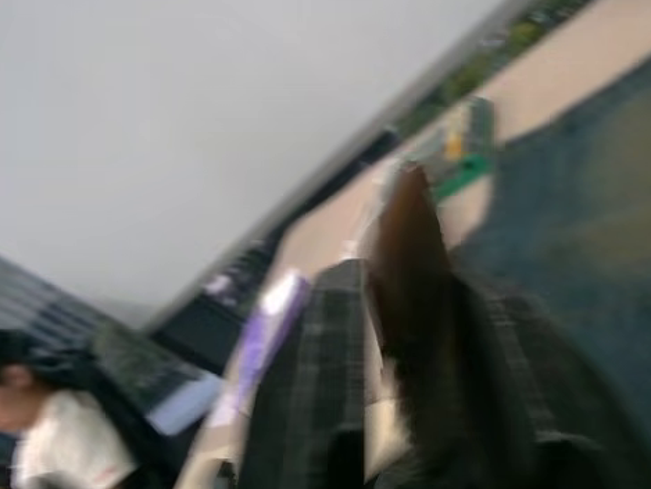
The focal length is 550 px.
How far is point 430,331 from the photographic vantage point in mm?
94

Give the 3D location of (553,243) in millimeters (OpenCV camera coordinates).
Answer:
(151, 0, 350)

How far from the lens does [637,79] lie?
36.3cm

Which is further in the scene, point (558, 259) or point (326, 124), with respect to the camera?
point (326, 124)

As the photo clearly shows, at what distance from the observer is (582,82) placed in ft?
1.400

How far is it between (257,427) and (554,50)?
20.59 inches

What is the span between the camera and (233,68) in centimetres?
84.2

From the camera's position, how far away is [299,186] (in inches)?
37.34

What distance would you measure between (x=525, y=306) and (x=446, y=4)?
2.205 ft

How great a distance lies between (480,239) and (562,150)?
3.60 inches

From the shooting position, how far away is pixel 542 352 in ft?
0.228

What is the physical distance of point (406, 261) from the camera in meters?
0.090

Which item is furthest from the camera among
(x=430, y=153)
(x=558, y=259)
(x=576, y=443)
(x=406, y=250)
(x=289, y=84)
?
(x=289, y=84)

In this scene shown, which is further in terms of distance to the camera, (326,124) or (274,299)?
(326,124)

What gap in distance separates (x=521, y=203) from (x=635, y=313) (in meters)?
0.146

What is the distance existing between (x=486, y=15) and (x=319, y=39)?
0.236 meters

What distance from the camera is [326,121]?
0.843 m

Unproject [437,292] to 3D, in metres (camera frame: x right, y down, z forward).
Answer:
(0.020, 0.008, 0.094)

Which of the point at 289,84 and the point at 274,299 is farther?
the point at 289,84

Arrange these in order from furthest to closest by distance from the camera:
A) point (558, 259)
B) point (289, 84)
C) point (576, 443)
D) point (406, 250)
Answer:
point (289, 84)
point (558, 259)
point (406, 250)
point (576, 443)

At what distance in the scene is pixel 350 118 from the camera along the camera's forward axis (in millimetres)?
826

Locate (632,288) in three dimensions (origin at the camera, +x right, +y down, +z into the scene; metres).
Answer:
(0.166, 0.024, 0.282)

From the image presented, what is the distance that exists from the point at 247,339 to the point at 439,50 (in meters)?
0.443
